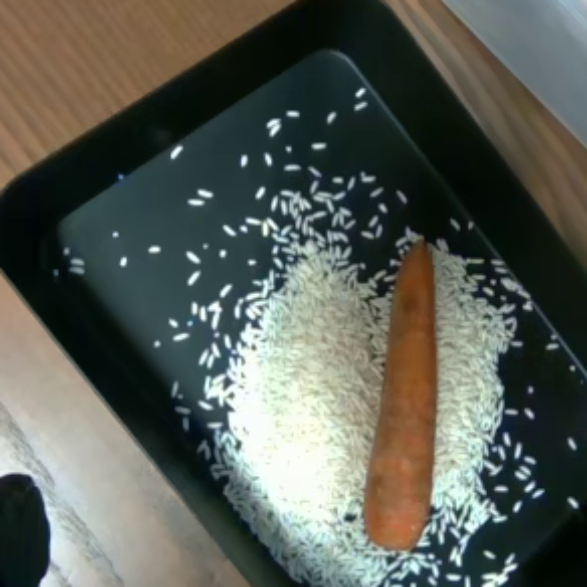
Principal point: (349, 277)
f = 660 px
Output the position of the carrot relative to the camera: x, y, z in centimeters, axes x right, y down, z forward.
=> (1.8, 8.8, 26.2)
